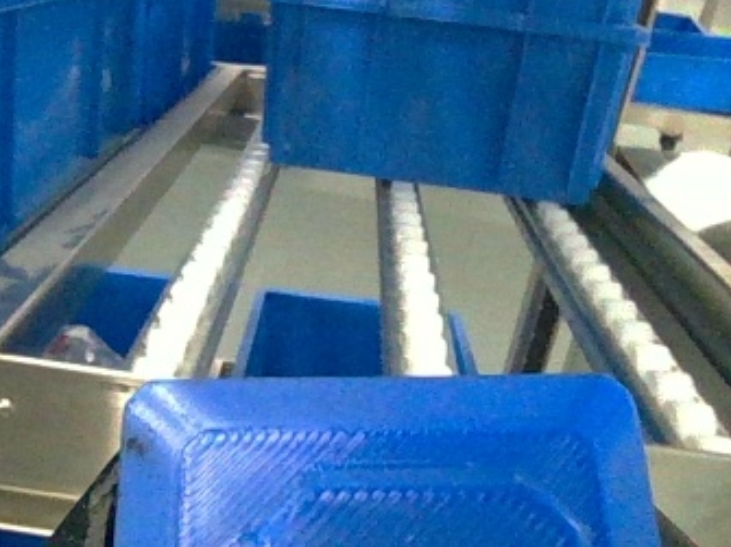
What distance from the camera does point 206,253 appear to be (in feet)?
2.048

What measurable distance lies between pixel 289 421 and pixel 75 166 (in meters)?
0.673

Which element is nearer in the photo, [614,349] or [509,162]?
[614,349]

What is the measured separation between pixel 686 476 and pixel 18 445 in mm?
317

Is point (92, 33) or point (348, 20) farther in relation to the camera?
point (348, 20)

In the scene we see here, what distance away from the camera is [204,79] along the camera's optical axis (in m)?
1.095

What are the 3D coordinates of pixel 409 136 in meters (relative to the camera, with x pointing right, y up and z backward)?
(0.039, 0.132, -0.854)

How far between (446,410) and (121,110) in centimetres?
77.9

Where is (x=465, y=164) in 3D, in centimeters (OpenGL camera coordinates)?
(9.4, 10.5, -86.1)

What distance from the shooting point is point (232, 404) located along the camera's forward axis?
0.070 metres

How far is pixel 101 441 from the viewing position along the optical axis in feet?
1.351

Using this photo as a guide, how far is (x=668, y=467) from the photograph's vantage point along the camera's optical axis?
419 mm

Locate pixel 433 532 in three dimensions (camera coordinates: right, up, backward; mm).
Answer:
(5, -20, -67)

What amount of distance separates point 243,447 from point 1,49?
505 mm

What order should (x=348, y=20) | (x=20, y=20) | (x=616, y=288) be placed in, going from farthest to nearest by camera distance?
(x=348, y=20), (x=616, y=288), (x=20, y=20)

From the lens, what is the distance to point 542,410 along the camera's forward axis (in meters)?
0.071

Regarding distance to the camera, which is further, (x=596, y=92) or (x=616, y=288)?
(x=596, y=92)

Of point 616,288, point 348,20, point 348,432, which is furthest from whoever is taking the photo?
point 348,20

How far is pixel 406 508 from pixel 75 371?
0.355 meters

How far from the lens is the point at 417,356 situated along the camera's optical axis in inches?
20.96

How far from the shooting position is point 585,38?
2.619 feet

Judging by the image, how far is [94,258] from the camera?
576mm
